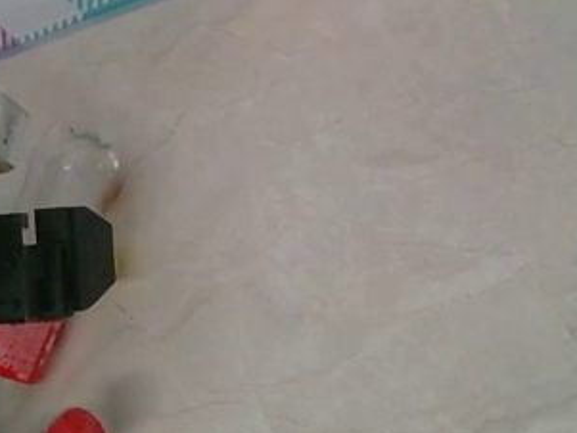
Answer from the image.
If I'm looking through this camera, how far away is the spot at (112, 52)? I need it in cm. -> 59.3 centimetres
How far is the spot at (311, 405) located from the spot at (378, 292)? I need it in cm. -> 6.5 centimetres
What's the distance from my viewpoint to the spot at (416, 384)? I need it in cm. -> 35.4 centimetres
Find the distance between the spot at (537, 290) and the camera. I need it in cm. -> 34.2 centimetres
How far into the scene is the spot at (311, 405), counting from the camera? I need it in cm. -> 37.7 centimetres
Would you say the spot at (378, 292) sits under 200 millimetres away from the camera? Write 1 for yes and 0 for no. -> 0
